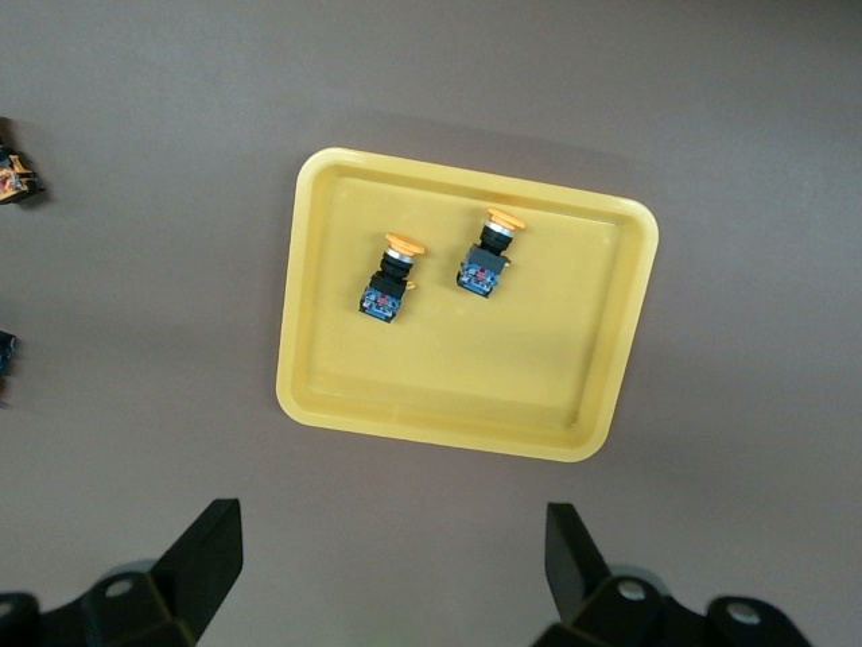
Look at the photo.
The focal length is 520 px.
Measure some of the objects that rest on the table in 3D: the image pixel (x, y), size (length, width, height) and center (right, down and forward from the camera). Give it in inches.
1. yellow plastic tray: [535, 368], [12.9, 10.4, 1.1], [1.2, -0.3, 19.8] in

